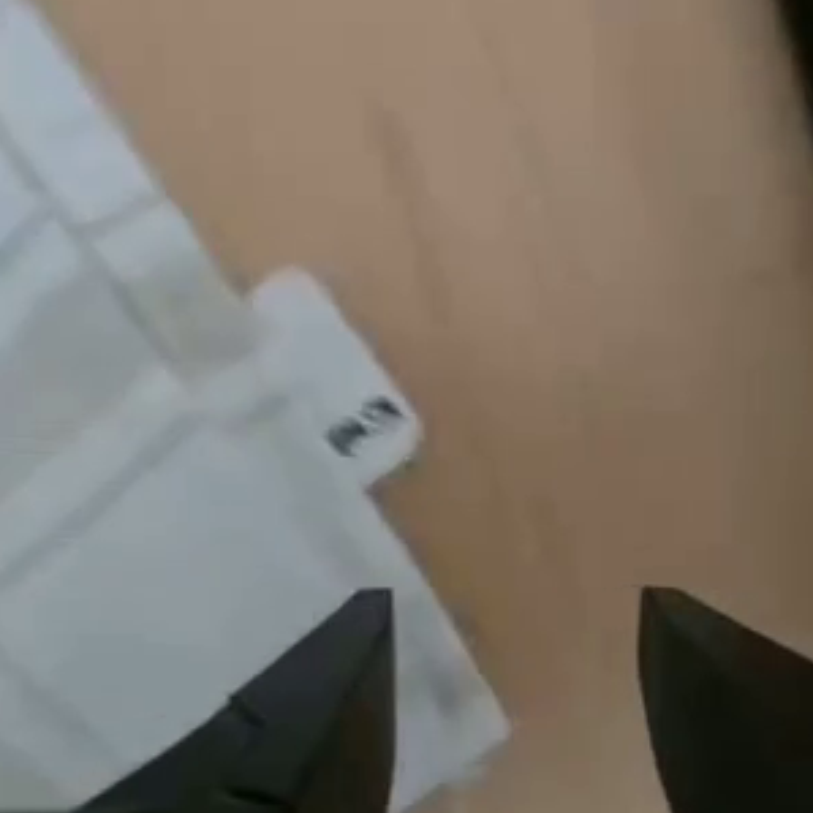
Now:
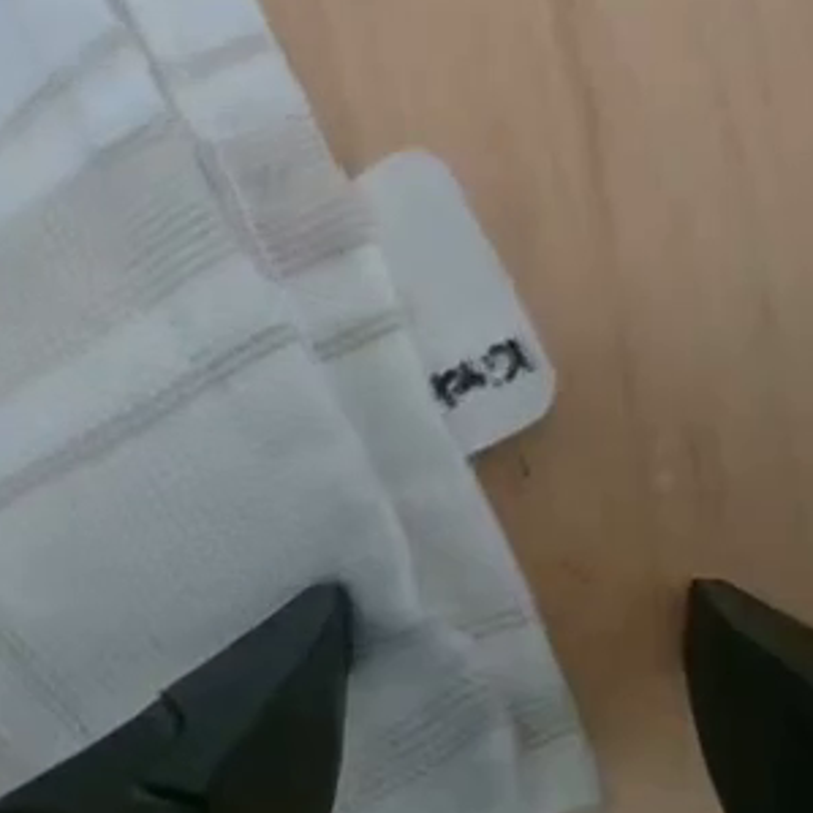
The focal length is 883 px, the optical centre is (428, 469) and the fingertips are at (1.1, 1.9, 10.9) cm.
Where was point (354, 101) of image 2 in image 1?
[233, 233]
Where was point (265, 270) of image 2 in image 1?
[184, 376]
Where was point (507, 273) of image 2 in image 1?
[369, 347]
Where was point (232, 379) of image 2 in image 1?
[172, 458]
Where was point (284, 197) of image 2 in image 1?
[189, 317]
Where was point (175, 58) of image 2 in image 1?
[88, 221]
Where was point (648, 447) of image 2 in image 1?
[498, 466]
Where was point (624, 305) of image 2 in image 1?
[461, 362]
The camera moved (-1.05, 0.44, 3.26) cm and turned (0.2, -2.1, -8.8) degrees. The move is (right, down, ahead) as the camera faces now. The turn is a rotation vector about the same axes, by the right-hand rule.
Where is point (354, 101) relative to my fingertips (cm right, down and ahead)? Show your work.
Same point in image 1: (233, 233)
Lens distortion: small
Without the rotation = (233, 233) rotated by (-0.2, 2.1, 8.8) degrees = (304, 213)
Shift in y = 213 − 101 = 112 px
Pixels from centre = 213 − 469 = -256 px
Depth = (focal length × move down − pixels from centre × move ahead) ÷ shift = (883 × 0.44 − (-256) × 3.26) ÷ 112 = (388.52 − (-834.56)) ÷ 112 = 1223.08 ÷ 112 = 10.9 cm
Right of the camera = (x − centre x) × depth ÷ focal length = (354 − 428) × 10.9 ÷ 883 = -0.9 cm
Down from the camera = (y − centre y) × depth ÷ focal length = (101 − 469) × 10.9 ÷ 883 = -4.5 cm
Offset = (right, down, depth) − fingertips = (-0.9, -4.5, 10.9) − (1.1, 1.9, 10.9) = (-2.0, -6.4, 0.0) cm
Would closing now pinch that exact spot? no
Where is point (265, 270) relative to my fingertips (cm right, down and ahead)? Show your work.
Same point in image 1: (184, 376)
Lens distortion: small
Without the rotation = (184, 376) rotated by (-0.2, 2.1, 8.8) degrees = (235, 347)
Shift in y = 347 − 270 = 77 px
Pixels from centre = 347 − 469 = -122 px
Depth = (focal length × move down − pixels from centre × move ahead) ÷ shift = (883 × 0.44 − (-122) × 3.26) ÷ 77 = (388.52 − (-397.72)) ÷ 77 = 786.24 ÷ 77 = 10.2 cm
Right of the camera = (x − centre x) × depth ÷ focal length = (265 − 428) × 10.2 ÷ 883 = -1.9 cm
Down from the camera = (y − centre y) × depth ÷ focal length = (270 − 469) × 10.2 ÷ 883 = -2.3 cm
Offset = (right, down, depth) − fingertips = (-1.9, -2.3, 10.2) − (1.1, 1.9, 10.9) = (-3.0, -4.2, -0.7) cm
Would closing now pinch that exact spot? no
